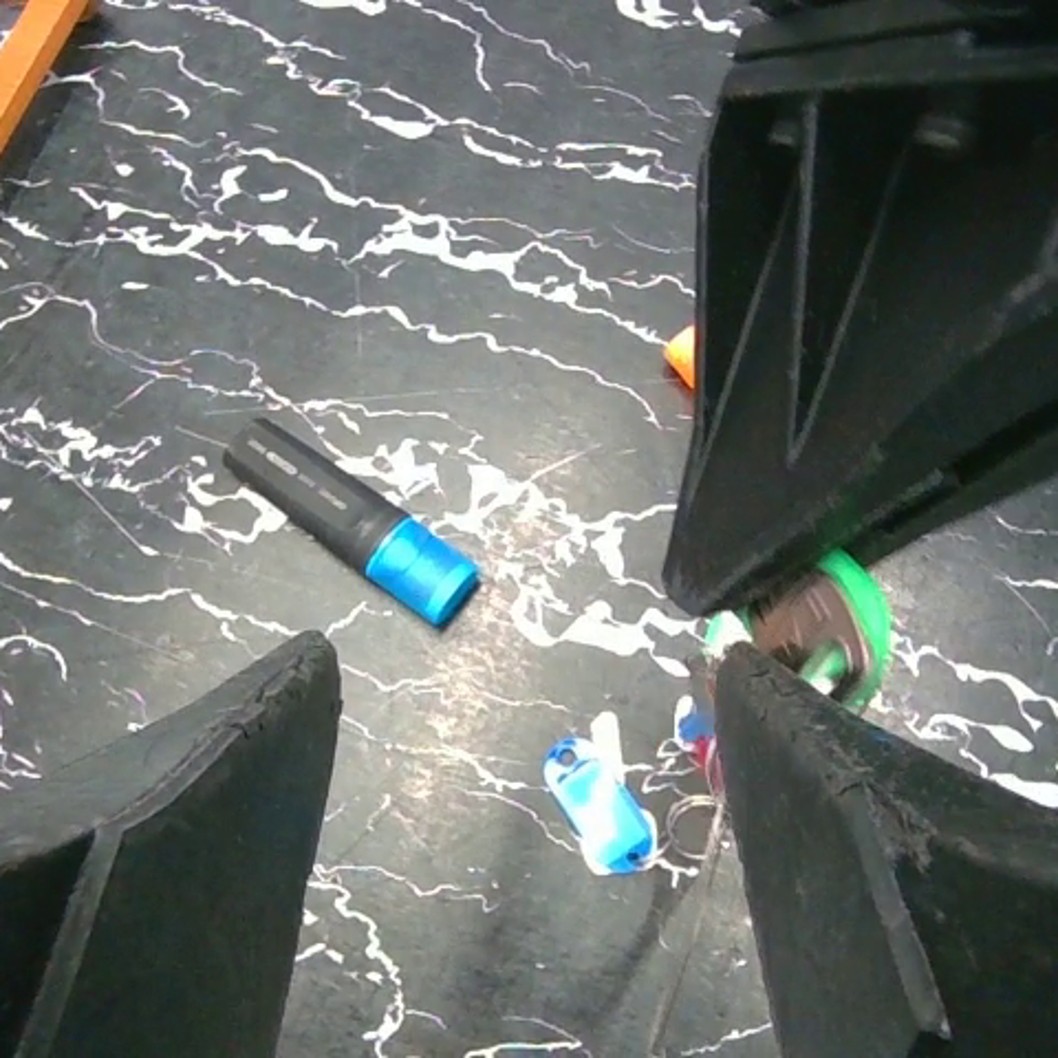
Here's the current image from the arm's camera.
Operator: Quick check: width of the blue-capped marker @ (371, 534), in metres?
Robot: 0.026 metres
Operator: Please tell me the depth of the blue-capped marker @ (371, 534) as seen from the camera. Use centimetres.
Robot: 33.9 centimetres
